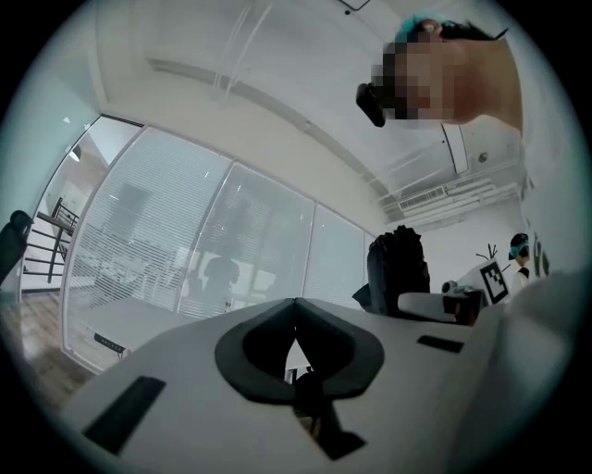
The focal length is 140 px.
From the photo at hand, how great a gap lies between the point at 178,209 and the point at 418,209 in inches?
147.41

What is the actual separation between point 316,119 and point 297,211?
4.879ft

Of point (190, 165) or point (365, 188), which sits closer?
point (190, 165)

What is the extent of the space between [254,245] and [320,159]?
179.1 cm

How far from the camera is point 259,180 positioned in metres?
1.431

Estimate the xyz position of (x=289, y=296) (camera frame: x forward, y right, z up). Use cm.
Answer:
(131.5, -6.0, -60.2)

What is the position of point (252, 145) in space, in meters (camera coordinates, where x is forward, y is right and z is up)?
(1.483, -0.523, 1.096)

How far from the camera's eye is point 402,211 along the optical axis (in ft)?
8.002

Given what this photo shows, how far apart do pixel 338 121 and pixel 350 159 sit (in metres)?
0.833

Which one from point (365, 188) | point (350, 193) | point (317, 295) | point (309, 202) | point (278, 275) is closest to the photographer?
point (278, 275)

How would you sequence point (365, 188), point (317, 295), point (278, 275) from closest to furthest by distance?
point (278, 275) < point (317, 295) < point (365, 188)

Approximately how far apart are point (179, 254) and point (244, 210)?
67.5cm

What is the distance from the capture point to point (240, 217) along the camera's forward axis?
48.60 inches

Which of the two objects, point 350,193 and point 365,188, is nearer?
point 350,193

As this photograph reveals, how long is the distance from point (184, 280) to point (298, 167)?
1810 mm

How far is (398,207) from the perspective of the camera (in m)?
2.942

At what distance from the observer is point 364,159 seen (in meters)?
2.200

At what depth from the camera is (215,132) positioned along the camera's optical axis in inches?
48.90

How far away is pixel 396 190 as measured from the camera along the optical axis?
2575 mm

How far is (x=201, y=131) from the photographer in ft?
3.777

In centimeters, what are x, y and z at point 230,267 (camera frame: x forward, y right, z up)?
(109.2, -54.7, -26.1)

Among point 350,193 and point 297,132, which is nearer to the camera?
point 297,132

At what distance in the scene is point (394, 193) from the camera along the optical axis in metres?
2.606
